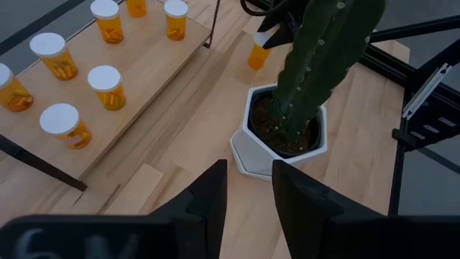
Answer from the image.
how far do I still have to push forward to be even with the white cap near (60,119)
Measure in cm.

19.3

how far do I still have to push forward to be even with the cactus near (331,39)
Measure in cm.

12.3

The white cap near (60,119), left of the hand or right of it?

left

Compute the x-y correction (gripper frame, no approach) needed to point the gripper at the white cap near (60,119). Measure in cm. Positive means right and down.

(-23.7, 3.3)

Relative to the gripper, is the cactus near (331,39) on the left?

No.

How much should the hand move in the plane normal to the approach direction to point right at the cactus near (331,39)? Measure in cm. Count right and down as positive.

(7.8, -6.2)

